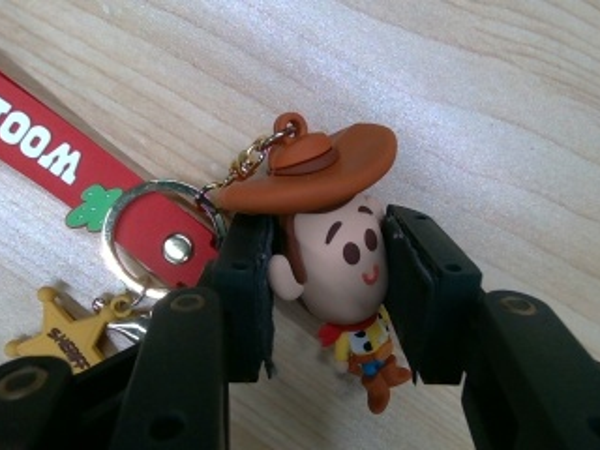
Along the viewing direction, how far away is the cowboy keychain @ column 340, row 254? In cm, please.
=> about 8.2 cm
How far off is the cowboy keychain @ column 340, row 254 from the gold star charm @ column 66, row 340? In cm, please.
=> about 7.3 cm
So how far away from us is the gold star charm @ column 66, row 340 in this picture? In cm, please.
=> about 10.1 cm
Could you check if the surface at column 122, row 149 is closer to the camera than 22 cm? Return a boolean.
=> true
